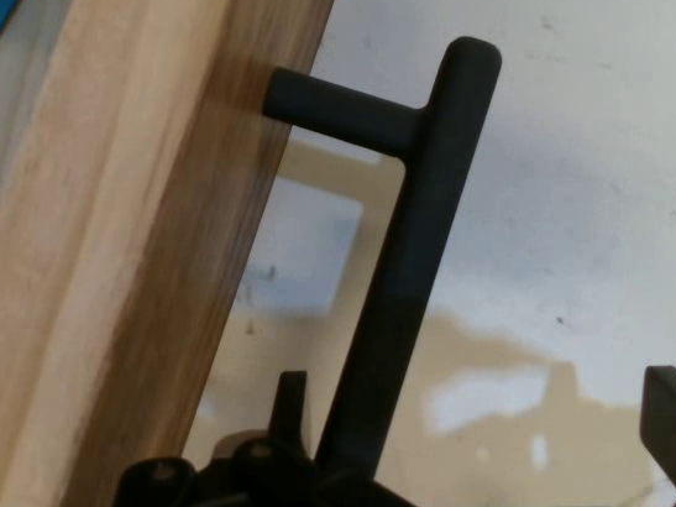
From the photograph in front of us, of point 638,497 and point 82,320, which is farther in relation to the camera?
point 638,497

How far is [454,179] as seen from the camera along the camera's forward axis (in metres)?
0.176

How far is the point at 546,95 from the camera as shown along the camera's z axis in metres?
0.264

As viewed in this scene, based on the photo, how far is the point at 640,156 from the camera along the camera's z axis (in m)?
0.259

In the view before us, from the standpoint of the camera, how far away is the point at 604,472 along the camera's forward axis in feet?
0.805

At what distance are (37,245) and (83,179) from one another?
12 mm

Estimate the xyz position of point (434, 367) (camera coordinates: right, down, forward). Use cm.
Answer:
(3.3, 3.9, 25.3)

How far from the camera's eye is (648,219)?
10.08 inches

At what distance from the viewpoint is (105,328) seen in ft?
0.379

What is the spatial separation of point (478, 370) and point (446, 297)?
1.05 inches

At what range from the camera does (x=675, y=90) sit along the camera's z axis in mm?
262

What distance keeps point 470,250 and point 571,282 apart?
0.116ft

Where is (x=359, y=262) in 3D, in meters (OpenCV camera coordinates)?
(0.007, 0.003, 0.258)

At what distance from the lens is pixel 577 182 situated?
259mm

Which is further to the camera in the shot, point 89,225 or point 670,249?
point 670,249

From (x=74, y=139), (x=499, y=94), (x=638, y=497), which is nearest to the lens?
(x=74, y=139)

